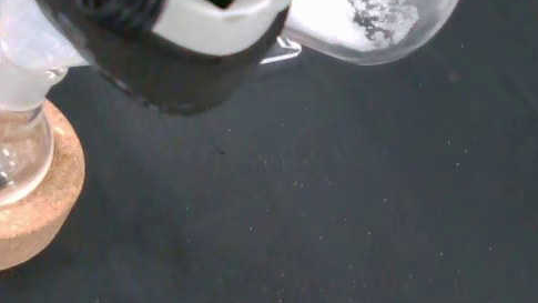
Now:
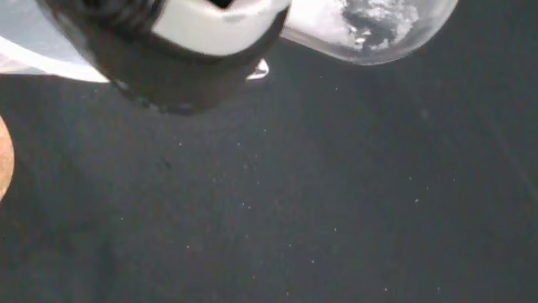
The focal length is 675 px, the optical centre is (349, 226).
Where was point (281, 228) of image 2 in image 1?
[334, 203]
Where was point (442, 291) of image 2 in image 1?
[494, 251]
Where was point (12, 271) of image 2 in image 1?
[93, 267]
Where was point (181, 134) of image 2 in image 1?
[228, 120]
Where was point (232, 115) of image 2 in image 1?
[272, 97]
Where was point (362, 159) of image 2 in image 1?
[400, 128]
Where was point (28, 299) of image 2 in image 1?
[112, 293]
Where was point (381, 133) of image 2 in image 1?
[414, 101]
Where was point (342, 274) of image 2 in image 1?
[397, 243]
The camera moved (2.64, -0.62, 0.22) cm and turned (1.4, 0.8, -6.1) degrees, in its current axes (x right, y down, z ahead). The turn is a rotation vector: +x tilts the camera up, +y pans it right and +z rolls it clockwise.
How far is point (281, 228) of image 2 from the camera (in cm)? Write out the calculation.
In image 1: (334, 203)
Lens distortion: small
With the camera's turn undone = (334, 203) rotated by (-1.4, -0.8, 6.1) degrees = (326, 218)
Shift in x = 326 − 281 = 45 px
Pixels from centre = 326 − 349 = -23 px
Depth = (focal length × move right − pixels from centre × move ahead) / shift = (675 × 2.64 − (-23) × 0.22) / 45 = (1782 − (-5.06)) / 45 = 1787.06 / 45 = 39.7 cm
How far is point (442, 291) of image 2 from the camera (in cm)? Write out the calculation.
In image 1: (494, 251)
Lens distortion: small
With the camera's turn undone = (494, 251) rotated by (-1.4, -0.8, 6.1) degrees = (480, 282)
Shift in x = 480 − 442 = 38 px
Pixels from centre = 480 − 349 = 131 px
Depth = (focal length × move right − pixels from centre × move ahead) / shift = (675 × 2.64 − 131 × 0.22) / 38 = (1782 − 28.82) / 38 = 1753.18 / 38 = 46.1 cm
